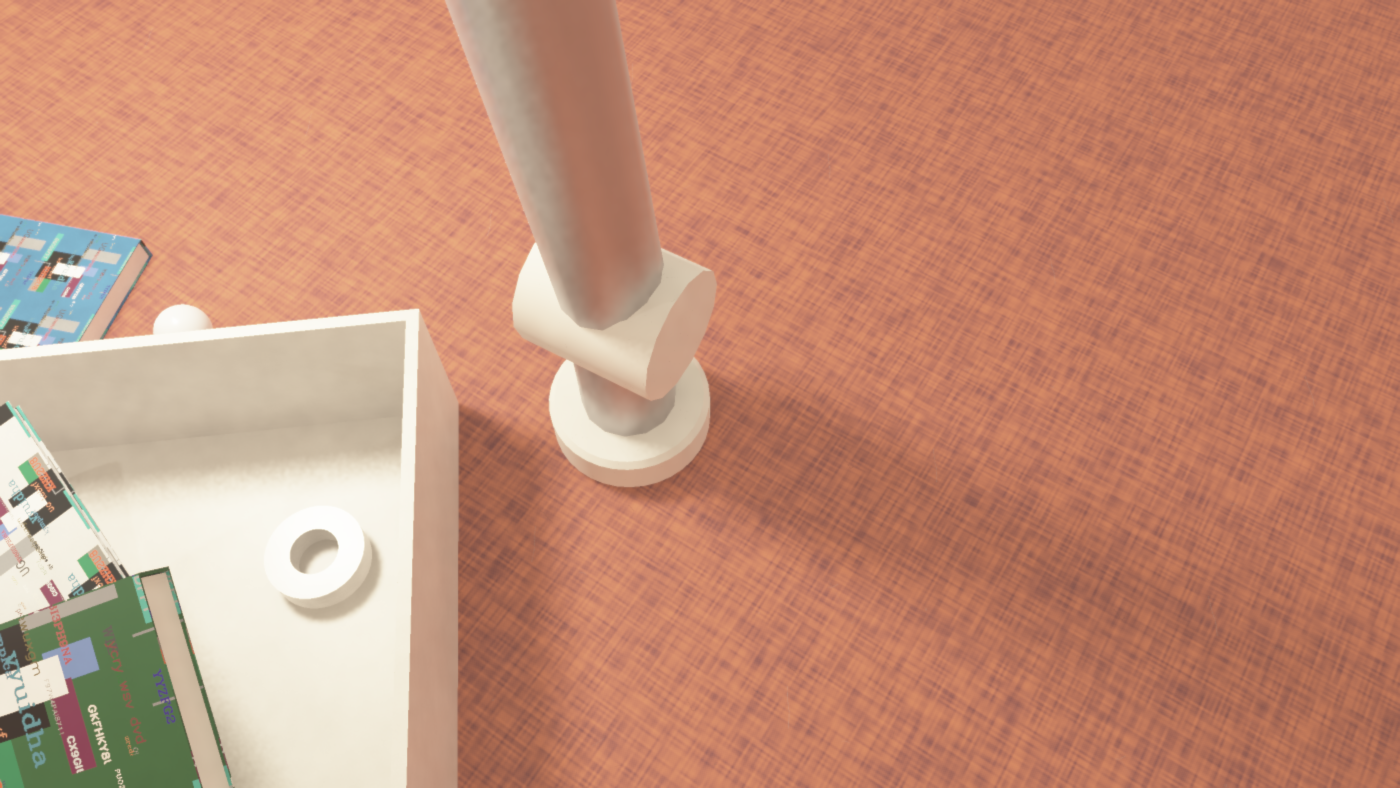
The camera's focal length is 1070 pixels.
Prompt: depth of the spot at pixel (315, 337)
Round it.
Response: approximately 27 inches

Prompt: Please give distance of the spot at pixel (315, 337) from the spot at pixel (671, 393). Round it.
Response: approximately 9 inches

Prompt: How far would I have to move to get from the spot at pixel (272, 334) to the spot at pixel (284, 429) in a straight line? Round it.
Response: approximately 5 inches

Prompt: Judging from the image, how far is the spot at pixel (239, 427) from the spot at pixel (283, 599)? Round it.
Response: approximately 5 inches

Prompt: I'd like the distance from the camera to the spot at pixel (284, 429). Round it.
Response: approximately 30 inches

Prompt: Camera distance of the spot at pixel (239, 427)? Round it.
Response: approximately 30 inches

